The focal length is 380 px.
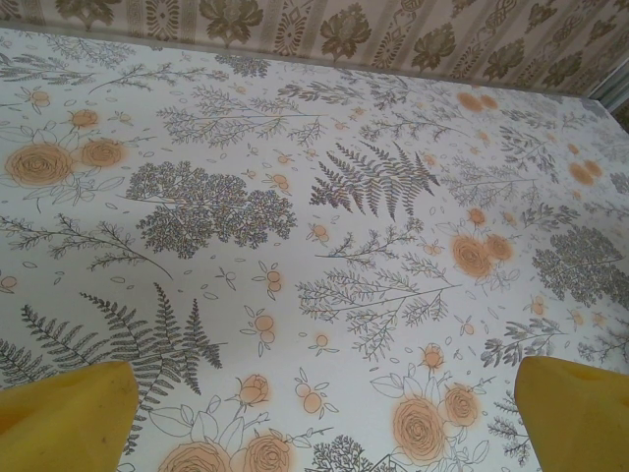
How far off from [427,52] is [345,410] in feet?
1.606

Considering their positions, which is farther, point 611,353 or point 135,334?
point 611,353

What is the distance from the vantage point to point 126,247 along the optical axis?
0.862 ft

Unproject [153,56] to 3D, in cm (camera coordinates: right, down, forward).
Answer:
(-16.1, -17.7, 37.3)

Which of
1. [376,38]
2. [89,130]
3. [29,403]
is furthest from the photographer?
[376,38]

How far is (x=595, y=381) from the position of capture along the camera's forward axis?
0.245 feet

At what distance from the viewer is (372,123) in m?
0.429

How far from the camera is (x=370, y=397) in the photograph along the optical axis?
262 millimetres

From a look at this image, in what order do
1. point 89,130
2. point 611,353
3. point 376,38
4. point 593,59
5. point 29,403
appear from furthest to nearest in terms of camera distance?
point 593,59, point 376,38, point 611,353, point 89,130, point 29,403

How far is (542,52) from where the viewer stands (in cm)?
59.9

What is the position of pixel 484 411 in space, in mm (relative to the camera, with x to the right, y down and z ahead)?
(124, 131, 284)

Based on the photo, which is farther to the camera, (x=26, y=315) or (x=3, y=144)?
(x=3, y=144)

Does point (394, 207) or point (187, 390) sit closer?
point (187, 390)

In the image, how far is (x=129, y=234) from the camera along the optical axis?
268 millimetres

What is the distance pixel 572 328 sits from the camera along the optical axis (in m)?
0.359

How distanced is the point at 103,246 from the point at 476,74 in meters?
0.586

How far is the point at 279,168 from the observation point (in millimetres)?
348

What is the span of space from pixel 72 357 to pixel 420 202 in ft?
1.030

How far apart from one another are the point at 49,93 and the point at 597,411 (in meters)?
0.392

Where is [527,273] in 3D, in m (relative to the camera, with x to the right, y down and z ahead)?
(0.209, 0.037, 0.380)

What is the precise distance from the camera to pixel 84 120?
30.7cm

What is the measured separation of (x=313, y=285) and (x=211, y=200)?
106 mm

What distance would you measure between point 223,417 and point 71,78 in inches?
12.05
